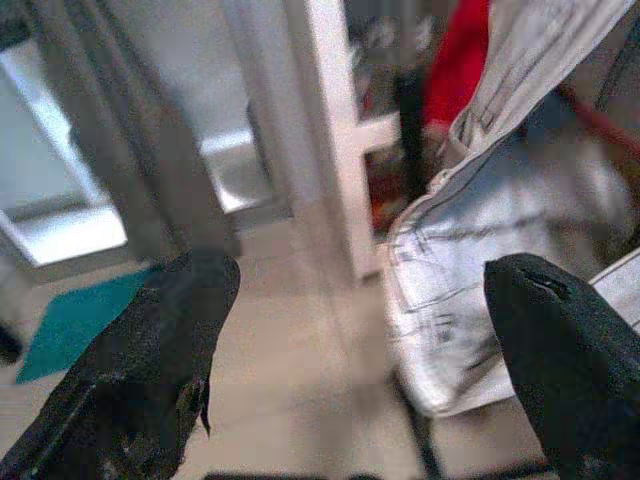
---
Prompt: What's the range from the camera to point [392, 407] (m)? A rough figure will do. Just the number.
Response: 0.85

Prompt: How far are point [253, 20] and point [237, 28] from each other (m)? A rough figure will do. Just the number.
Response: 0.06

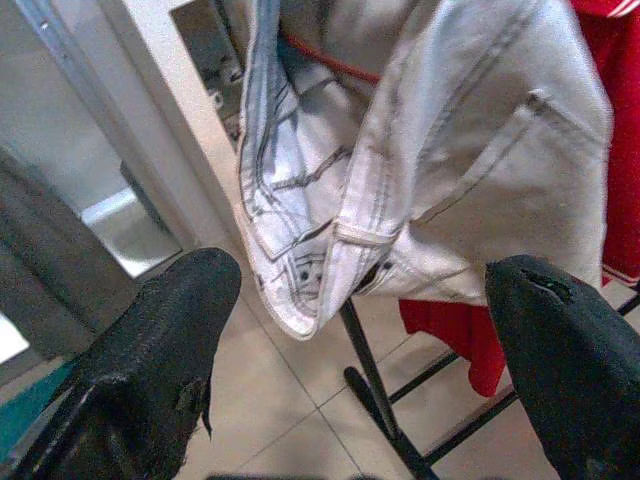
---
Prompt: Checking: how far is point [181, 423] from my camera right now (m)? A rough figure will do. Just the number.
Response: 0.07

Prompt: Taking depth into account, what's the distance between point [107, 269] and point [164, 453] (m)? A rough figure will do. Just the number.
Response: 1.07

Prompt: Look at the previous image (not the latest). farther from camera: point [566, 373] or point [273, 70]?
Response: point [273, 70]

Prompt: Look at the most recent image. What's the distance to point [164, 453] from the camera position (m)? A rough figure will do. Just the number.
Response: 0.07

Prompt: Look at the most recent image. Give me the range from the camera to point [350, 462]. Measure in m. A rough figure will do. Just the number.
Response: 0.80

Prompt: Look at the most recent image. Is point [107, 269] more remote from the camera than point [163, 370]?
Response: yes

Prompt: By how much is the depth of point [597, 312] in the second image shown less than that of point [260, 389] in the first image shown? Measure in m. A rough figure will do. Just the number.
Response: 0.86

